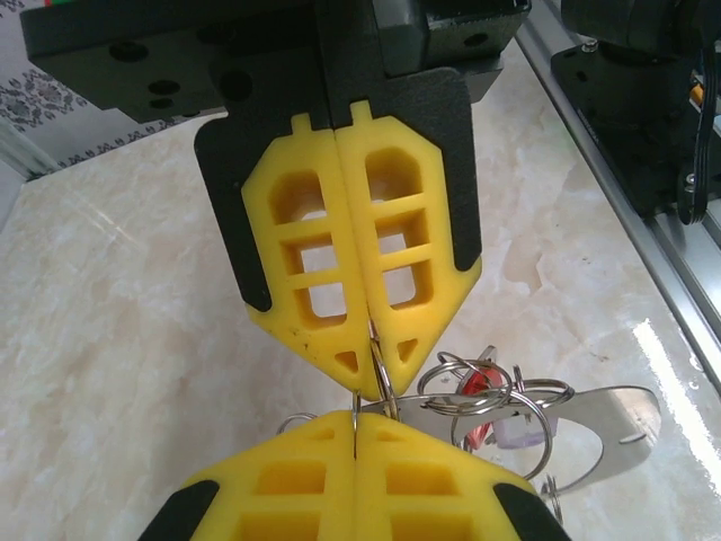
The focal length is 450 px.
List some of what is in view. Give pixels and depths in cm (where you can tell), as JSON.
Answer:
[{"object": "glossy red tag", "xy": [479, 382]}, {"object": "bench", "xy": [135, 338], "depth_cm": 41.5}, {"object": "keyring", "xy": [382, 373]}]

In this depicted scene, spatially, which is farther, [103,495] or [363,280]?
[103,495]

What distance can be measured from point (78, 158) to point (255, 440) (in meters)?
0.65

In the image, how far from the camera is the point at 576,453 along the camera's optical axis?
0.25 metres

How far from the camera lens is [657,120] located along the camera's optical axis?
325 millimetres

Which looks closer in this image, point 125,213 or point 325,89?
point 325,89

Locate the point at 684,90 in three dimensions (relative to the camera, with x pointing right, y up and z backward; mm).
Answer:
(235, 130, -310)

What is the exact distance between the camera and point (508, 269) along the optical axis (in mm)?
324

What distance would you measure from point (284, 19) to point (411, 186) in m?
0.04

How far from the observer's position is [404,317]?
0.10 m

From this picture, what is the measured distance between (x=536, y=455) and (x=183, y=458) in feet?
0.82

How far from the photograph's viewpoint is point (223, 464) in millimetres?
70

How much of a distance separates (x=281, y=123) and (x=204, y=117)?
0.57m

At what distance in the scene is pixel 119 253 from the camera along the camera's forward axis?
494 millimetres

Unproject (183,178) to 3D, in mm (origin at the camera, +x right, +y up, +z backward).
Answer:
(-204, 115, -530)

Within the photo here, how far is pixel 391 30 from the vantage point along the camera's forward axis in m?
0.08

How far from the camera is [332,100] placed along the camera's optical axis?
0.08 metres

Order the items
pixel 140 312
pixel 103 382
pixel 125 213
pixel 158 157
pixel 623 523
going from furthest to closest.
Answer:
pixel 158 157, pixel 125 213, pixel 140 312, pixel 103 382, pixel 623 523
